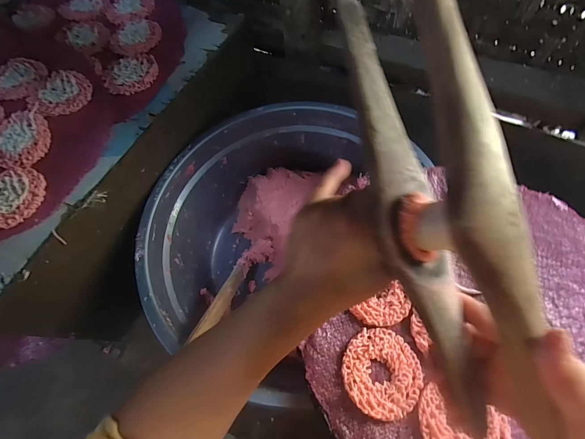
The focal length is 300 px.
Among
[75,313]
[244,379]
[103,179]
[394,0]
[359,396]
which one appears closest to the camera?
[244,379]

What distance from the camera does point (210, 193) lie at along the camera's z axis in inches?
20.46

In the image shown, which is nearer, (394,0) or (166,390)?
(166,390)

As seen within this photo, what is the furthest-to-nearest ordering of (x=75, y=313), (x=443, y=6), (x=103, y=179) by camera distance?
(x=75, y=313), (x=103, y=179), (x=443, y=6)

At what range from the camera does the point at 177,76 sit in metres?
0.43

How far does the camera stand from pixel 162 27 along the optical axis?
1.542 ft

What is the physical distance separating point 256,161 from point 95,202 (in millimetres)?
261

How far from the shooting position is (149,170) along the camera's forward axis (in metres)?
0.42

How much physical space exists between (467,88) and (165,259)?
0.41 m

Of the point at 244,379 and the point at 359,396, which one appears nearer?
the point at 244,379

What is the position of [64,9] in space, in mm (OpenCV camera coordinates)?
(-367, -340, 492)

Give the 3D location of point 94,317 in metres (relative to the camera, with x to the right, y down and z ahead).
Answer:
(-0.283, 0.140, 0.441)

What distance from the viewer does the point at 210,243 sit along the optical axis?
1.834 feet

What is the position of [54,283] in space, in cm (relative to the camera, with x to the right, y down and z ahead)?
(-27.0, 7.2, 35.2)

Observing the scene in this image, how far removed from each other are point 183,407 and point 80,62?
1.571 ft

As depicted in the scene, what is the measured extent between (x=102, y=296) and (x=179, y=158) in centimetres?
22.5

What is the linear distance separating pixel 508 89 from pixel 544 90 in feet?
0.18

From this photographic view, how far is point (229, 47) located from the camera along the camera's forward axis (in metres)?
0.46

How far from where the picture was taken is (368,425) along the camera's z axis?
28.9 cm

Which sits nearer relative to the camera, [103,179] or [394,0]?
[103,179]

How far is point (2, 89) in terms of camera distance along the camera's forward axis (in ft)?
1.38

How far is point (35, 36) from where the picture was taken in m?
0.46

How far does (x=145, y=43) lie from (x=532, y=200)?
572 mm
